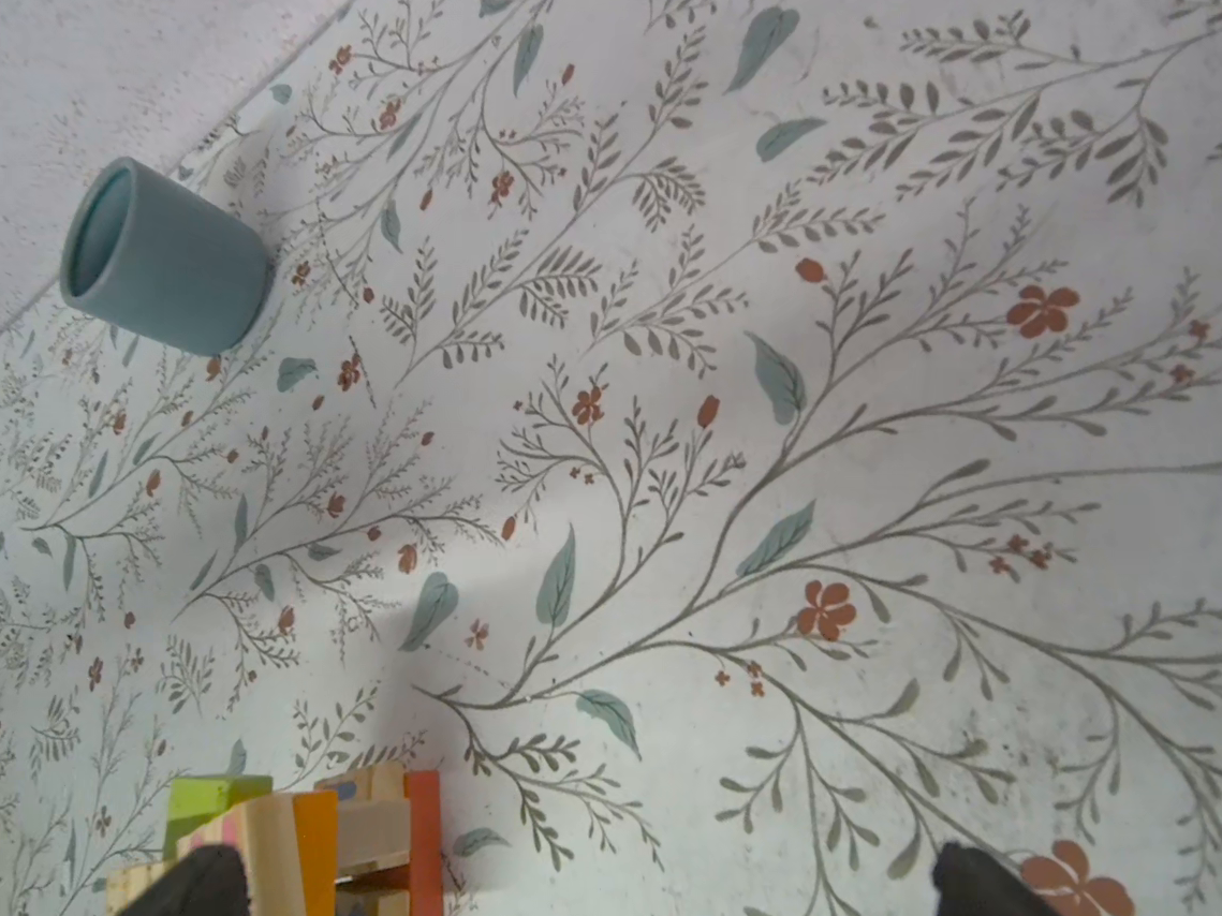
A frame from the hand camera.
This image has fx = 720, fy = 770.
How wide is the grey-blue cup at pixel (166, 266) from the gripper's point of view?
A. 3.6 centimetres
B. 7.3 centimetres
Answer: B. 7.3 centimetres
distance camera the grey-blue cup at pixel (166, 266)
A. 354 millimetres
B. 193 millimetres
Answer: A. 354 millimetres
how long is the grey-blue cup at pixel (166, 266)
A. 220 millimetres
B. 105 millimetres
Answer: B. 105 millimetres
